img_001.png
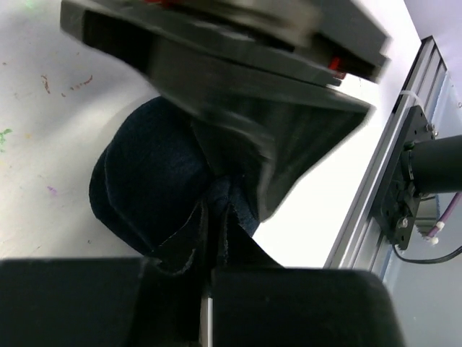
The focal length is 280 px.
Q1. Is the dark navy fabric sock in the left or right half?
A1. Left.

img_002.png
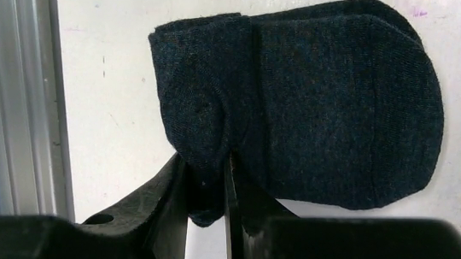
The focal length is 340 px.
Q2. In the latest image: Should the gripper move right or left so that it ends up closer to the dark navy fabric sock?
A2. Right.

